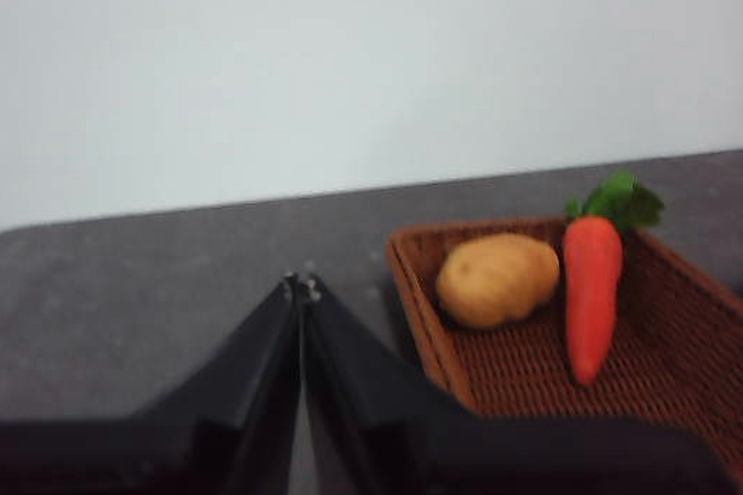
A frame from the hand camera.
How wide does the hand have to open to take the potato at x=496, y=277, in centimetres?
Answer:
Something like 6.2 centimetres.
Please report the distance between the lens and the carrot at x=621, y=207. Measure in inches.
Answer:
Around 18.8 inches.
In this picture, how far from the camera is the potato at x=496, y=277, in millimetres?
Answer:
The potato at x=496, y=277 sits about 439 millimetres away.
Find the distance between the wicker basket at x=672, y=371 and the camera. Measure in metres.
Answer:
Its depth is about 0.401 metres.
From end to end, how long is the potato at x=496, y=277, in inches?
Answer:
It comes to about 3.5 inches.
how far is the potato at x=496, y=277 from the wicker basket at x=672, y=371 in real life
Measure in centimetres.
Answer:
I'd say 11.7 centimetres.
